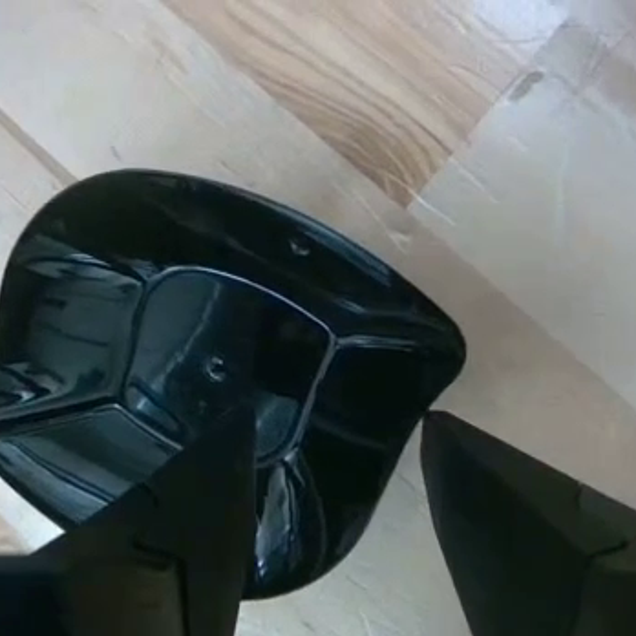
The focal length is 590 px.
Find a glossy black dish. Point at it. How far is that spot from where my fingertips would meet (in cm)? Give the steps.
Where the fingertips would meet: at (340, 432), depth ≈ 10.9 cm
Glossy black dish: at (200, 311), depth ≈ 10.7 cm
Forward = object depth - fingertip depth = 10.7 - 10.9 = -0.2 cm
Right of the fingertips ≈ -2.5 cm
Down from the fingertips ≈ -2.2 cm
Total distance = √(forward² + right² + down²) = √((-0.2)² + (-2.5)² + (-2.2)²) = 3.3 cm
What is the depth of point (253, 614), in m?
0.151
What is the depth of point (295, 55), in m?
0.119
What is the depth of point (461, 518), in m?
0.087
